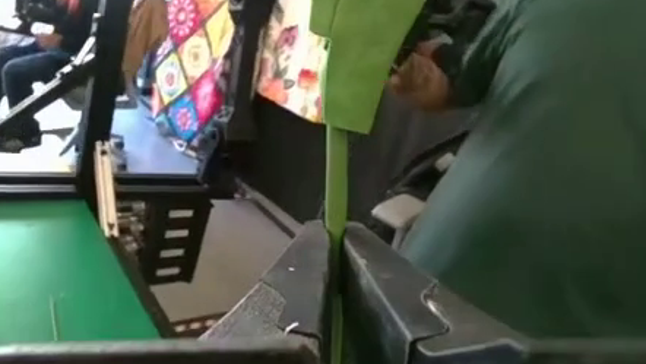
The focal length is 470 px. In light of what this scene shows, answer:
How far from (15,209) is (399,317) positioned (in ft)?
2.447

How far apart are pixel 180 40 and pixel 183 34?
0.057 meters

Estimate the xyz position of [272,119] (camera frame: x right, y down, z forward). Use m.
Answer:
(-0.326, -0.400, 2.983)

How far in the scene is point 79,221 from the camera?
2.249 ft

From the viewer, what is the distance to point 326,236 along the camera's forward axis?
9.5cm

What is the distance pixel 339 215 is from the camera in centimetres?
10.5

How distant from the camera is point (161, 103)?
3739 millimetres

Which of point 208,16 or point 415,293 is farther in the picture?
point 208,16

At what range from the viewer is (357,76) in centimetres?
9.9

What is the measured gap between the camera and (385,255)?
3.39 inches

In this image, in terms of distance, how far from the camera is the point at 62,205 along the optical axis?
0.708 metres

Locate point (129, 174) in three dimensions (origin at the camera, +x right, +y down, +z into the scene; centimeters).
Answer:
(-35.5, -1.3, 84.1)

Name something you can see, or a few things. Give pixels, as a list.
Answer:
- green shirt (594, 145)

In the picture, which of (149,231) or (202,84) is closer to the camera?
(149,231)

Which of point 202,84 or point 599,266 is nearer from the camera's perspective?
point 599,266

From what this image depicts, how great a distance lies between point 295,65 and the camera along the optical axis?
275.2 centimetres

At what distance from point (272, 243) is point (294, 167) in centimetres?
50.0

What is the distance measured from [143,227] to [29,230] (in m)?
0.226
